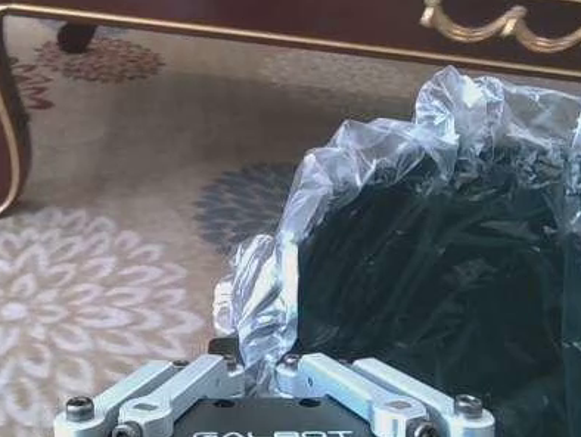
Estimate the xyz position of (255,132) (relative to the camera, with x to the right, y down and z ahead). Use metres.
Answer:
(-0.073, -0.178, 1.198)

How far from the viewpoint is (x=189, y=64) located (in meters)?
1.434

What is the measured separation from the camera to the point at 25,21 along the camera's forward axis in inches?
57.30

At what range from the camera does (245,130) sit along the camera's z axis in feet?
3.903

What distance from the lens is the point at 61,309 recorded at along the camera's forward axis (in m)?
0.696

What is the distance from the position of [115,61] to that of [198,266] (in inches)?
30.10

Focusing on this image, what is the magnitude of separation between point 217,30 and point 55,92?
62.3 centimetres

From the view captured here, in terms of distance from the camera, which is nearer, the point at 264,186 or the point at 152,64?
the point at 264,186

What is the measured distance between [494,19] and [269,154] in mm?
498

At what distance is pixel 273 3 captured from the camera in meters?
0.692

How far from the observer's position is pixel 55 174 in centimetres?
92.9

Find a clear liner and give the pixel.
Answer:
(456, 164)

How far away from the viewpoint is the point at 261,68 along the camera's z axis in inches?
59.19

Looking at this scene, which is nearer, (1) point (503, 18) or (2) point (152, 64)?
(1) point (503, 18)

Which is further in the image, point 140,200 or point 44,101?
point 44,101

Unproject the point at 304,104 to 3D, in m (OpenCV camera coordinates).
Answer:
(0.029, -0.266, 1.362)

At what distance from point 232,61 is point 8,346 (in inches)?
41.29

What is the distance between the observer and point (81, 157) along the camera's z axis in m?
0.988
